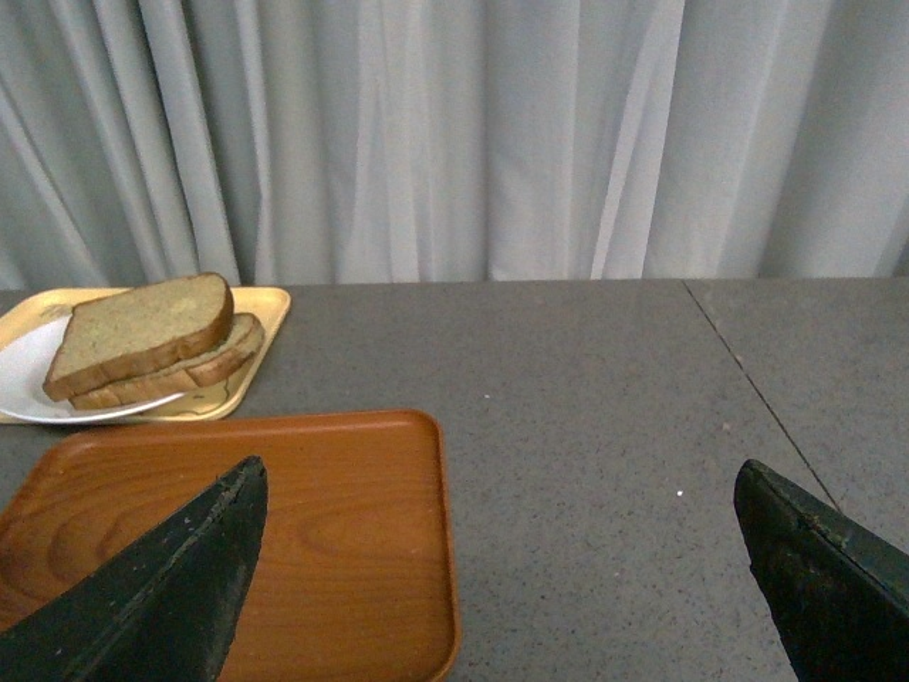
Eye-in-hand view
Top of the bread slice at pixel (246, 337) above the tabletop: 55 millimetres.
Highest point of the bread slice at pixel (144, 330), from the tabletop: 81 millimetres.
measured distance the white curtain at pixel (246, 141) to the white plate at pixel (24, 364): 311 millimetres.
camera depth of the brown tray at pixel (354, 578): 351 millimetres.
